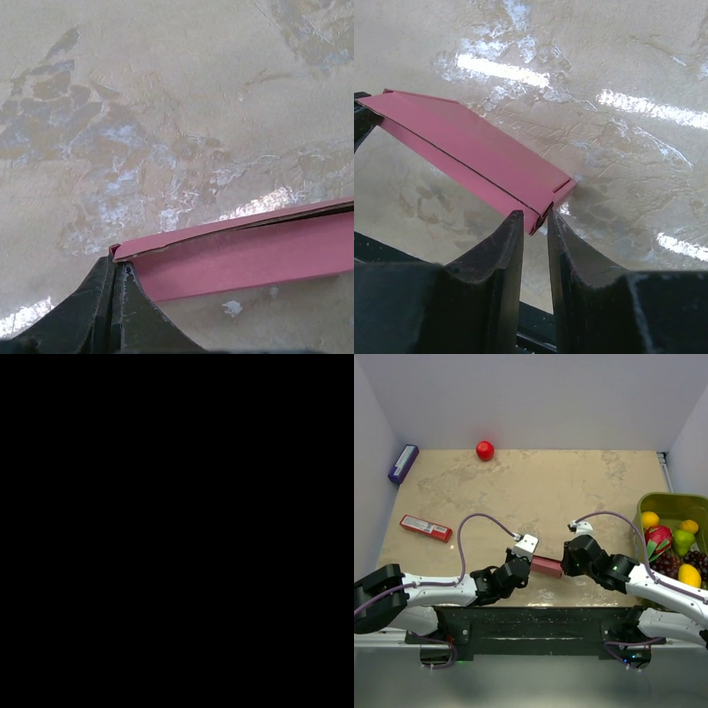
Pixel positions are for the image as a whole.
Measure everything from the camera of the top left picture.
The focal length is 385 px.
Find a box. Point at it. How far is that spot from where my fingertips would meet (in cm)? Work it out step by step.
Where the fingertips would meet: at (116, 270), depth ≈ 14.8 cm
Box: at (289, 253), depth ≈ 14.6 cm
Forward = object depth - fingertip depth = 14.6 - 14.8 = -0.2 cm
Right of the fingertips ≈ 6.6 cm
Down from the fingertips ≈ -0.7 cm
Total distance = √(forward² + right² + down²) = √((-0.2)² + 6.6² + (-0.7)²) = 6.6 cm
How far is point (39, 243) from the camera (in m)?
0.241
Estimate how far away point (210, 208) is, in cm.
24.3
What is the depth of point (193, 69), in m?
0.274
